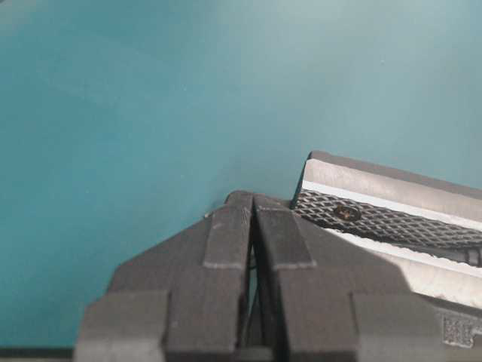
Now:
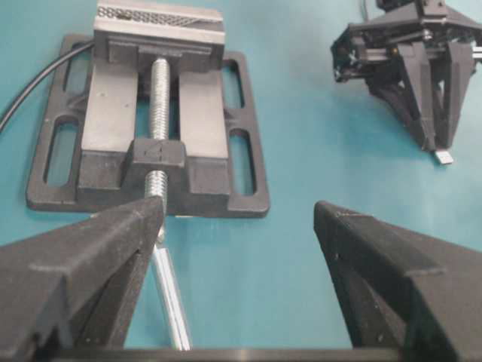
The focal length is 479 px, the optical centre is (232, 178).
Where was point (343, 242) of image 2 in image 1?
on the gripper
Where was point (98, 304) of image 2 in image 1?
on the gripper
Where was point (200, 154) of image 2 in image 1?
out of view
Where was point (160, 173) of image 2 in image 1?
out of view
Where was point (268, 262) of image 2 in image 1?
out of view
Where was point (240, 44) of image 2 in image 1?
out of view
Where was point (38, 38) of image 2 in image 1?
[181, 195]
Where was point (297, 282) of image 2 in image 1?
out of view
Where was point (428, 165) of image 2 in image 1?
out of view
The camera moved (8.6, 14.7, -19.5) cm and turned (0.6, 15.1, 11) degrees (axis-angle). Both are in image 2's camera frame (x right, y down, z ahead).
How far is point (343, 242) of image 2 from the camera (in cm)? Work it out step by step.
Match in image 1: it moves with the camera, so can't triangulate
Depth by eye ≈ 13.6 cm
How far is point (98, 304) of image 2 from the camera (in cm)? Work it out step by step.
Match in image 1: it moves with the camera, so can't triangulate
Depth by eye ≈ 13.0 cm
